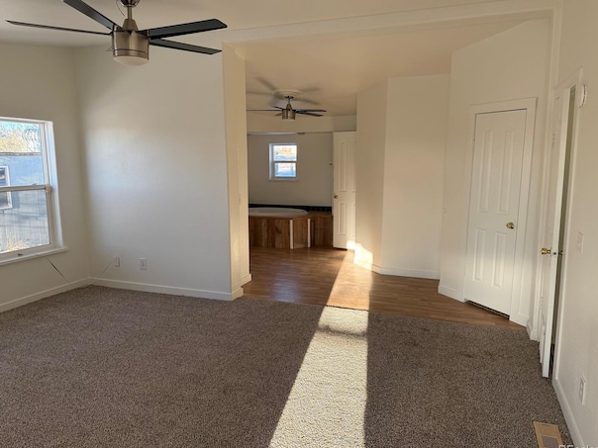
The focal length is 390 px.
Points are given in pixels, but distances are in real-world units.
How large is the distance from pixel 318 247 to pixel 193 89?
3856 millimetres

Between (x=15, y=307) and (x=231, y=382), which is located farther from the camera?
(x=15, y=307)

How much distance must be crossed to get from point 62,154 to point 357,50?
11.1ft

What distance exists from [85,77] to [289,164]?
187 inches

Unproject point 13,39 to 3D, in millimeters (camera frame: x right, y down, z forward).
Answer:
(-2620, -1701, 3571)

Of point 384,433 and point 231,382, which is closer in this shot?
point 384,433

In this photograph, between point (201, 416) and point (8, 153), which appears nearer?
point (201, 416)

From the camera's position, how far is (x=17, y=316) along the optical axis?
3699 millimetres

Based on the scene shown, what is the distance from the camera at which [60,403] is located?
2.36m

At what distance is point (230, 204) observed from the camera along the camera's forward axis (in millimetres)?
3983

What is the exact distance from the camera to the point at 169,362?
282 cm

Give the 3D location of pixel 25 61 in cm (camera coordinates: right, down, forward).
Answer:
(-271, -161, 385)

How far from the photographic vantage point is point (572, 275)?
7.11 ft

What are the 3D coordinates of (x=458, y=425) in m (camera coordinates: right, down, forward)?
(0.88, 1.11, 2.11)

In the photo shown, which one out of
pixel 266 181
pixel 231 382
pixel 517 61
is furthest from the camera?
pixel 266 181

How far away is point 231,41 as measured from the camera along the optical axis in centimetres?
365

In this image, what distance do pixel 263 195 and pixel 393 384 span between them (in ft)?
21.8

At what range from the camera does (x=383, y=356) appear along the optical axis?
2.86 meters

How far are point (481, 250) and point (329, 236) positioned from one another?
3.60 meters

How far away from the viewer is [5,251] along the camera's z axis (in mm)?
3895

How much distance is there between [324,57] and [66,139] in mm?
2981

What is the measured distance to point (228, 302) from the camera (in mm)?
4046

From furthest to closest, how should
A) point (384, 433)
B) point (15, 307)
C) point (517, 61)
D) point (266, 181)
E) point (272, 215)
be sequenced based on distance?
point (266, 181) > point (272, 215) > point (15, 307) > point (517, 61) > point (384, 433)
